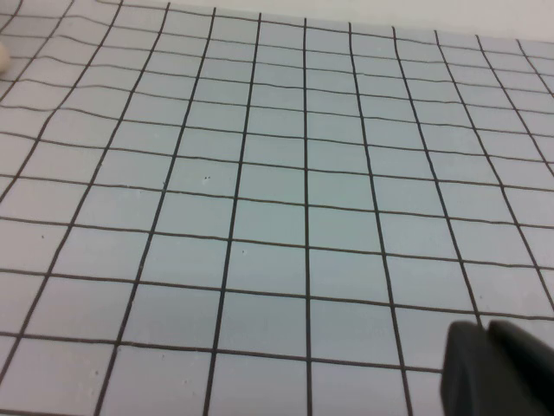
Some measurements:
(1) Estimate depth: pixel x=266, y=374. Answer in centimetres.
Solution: 26.7 centimetres.
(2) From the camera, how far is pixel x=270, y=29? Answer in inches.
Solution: 22.2 inches.
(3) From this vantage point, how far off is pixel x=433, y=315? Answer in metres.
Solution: 0.307 metres.
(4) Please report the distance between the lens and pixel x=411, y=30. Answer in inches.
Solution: 23.4 inches.
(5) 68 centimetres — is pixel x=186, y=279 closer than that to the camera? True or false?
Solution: True.
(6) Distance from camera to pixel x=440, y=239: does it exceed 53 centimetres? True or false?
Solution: False.
